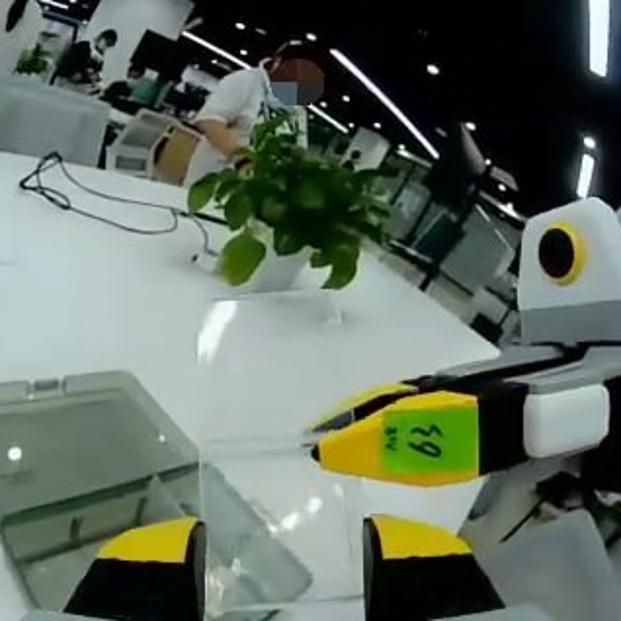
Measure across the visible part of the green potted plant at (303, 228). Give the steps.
Physical span ~ 28.3 cm
Opposite edges: (220, 171), (356, 264)
Span in pixels = sqrt((356 - 220)**2 + (264 - 171)**2) = 165 px
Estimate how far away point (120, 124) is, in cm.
250.1
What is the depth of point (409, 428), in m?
0.11
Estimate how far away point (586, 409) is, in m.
0.10
